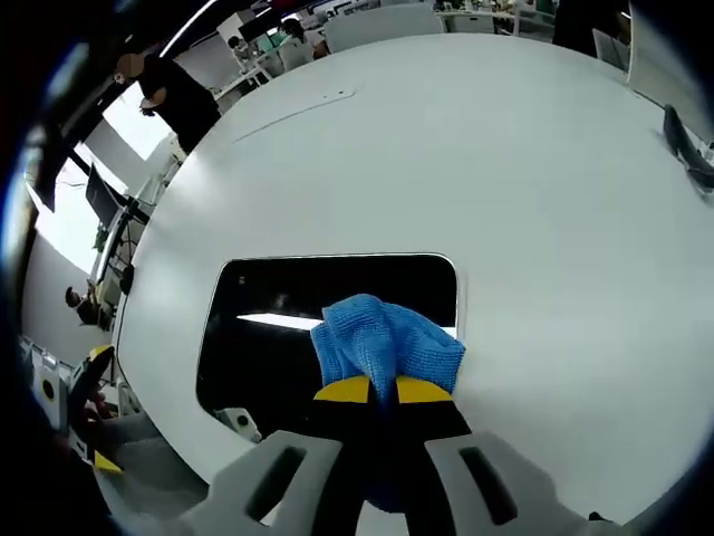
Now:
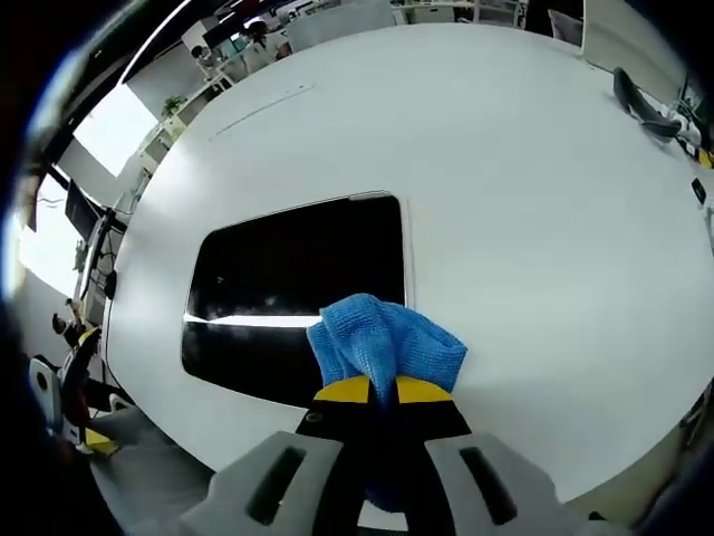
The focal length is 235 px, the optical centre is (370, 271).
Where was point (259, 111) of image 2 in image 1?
[290, 116]
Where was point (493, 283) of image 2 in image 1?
[535, 370]
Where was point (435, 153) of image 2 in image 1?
[490, 200]
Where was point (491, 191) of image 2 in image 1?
[548, 258]
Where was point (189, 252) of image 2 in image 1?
[205, 272]
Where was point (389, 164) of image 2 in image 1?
[438, 209]
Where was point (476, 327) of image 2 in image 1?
[508, 416]
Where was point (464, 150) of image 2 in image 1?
[522, 199]
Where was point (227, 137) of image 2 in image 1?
[254, 142]
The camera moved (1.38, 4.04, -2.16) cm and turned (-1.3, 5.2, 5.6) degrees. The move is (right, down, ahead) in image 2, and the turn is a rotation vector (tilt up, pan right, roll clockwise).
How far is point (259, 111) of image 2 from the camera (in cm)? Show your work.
Match in image 1: (290, 116)
Lens distortion: too large to triangulate
Estimated depth ≈ 35.0 cm
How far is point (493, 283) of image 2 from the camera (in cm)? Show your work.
Match in image 1: (535, 370)
Lens distortion: too large to triangulate
Estimated depth ≈ 13.9 cm
